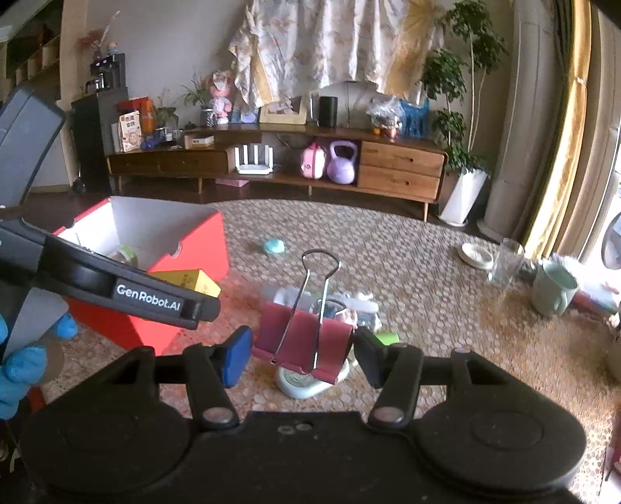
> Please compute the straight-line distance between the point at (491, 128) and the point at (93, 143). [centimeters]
301.6 centimeters or so.
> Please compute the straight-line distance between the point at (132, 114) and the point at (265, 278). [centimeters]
221.9 centimeters or so.
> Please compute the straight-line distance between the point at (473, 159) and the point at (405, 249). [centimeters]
133.6 centimeters or so.
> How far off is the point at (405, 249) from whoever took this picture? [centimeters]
53.8 centimeters.
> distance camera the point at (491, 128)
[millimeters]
1400 millimeters from the camera.
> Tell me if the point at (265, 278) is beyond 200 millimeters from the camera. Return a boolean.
true
